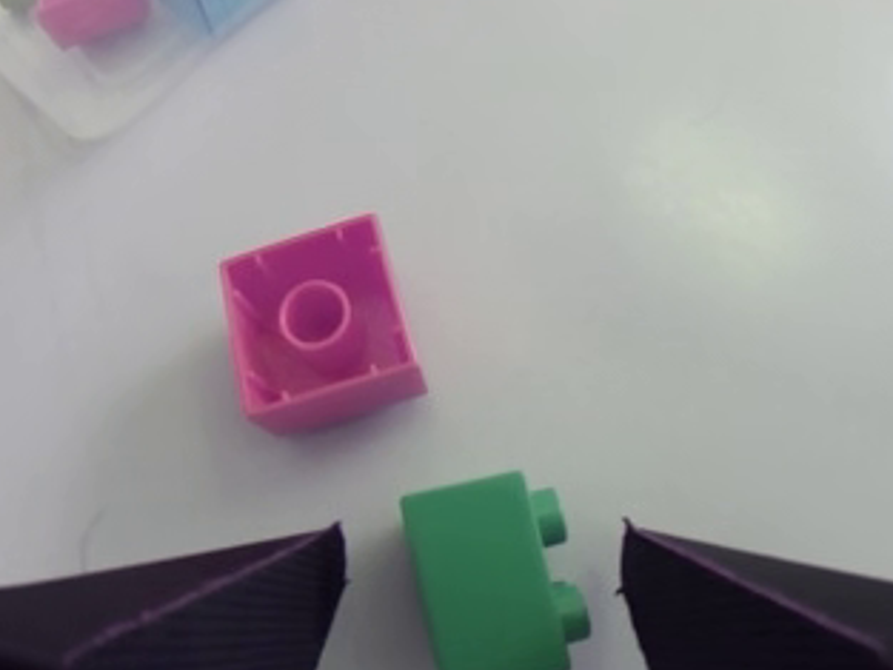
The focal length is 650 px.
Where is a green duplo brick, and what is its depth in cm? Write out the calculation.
Location: (495, 577)
Edge pixels: (419, 600), (550, 569)
Apparent size = √((550 - 419)² + (600 - 569)²) = 135 px
True size ≈ 2.0 cm
Distance = focal length · true size / apparent size = 650 · 2.0 / 135 = 9.6 cm
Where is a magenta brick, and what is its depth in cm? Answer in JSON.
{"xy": [323, 323], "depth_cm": 11.9}
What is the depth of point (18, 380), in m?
0.132
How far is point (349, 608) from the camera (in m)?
0.118
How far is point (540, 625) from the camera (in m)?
0.090
